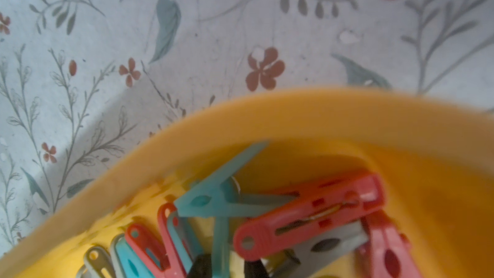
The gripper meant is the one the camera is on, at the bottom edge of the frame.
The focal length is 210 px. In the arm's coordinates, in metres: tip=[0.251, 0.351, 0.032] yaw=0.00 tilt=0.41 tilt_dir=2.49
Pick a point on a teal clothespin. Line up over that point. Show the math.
Teal clothespin: pixel (219, 206)
Going straight down, the gripper lands at: (232, 260)
Error right in the image ≈ -0.005 m
Error up in the image ≈ 0.027 m
Image right, in the arm's axes = (cos(yaw), sin(yaw)) = (cos(0.00), sin(0.00)) = (1.000, 0.000)
Image up, in the arm's axes = (-sin(yaw), cos(yaw)) = (0.000, 1.000)
Move = error right · image right + error up · image up = -0.005 · (1.000, 0.000) + 0.027 · (0.000, 1.000) = (-0.005, 0.027) m
Goal = tip + move = (0.251, 0.351) + (-0.005, 0.027) = (0.246, 0.378) m
Distance to move = √((-0.005)² + 0.027²) = 0.027 m
Lined up already (within 0.02 m)? 0.027 ≥ 0.02, so no
